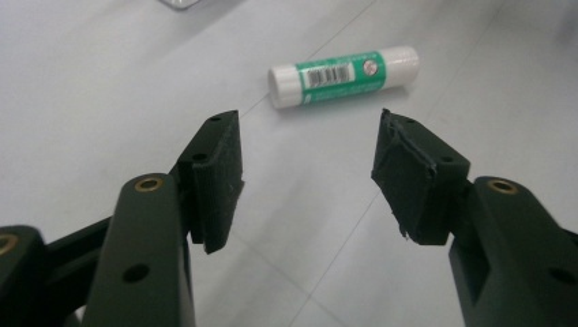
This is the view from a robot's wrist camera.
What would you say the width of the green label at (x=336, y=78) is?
Roughly 2.3 cm
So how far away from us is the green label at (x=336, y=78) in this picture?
Roughly 17.7 cm
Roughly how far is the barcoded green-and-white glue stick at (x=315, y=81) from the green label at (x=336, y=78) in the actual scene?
Roughly 1.3 cm
